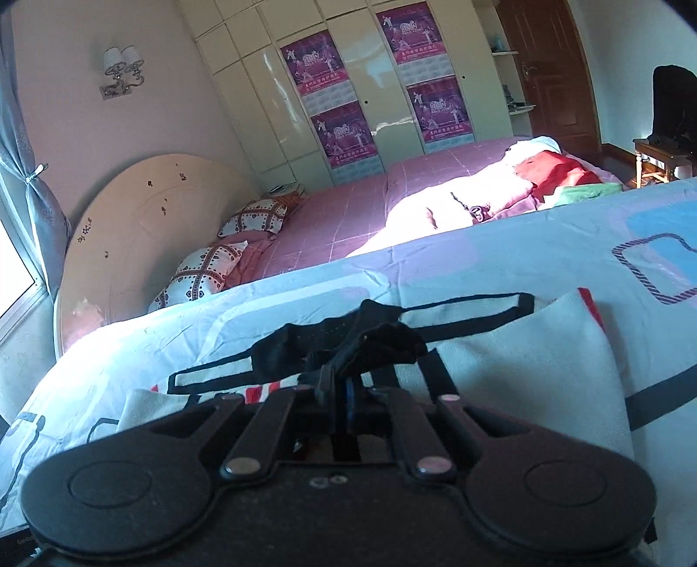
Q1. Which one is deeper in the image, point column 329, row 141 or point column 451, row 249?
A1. point column 329, row 141

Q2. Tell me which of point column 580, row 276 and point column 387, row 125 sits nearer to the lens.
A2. point column 580, row 276

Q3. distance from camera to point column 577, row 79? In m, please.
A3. approximately 2.0 m

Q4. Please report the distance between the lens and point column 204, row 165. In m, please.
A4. approximately 1.8 m

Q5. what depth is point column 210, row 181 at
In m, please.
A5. approximately 1.8 m

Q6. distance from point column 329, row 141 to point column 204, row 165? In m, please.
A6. approximately 1.0 m

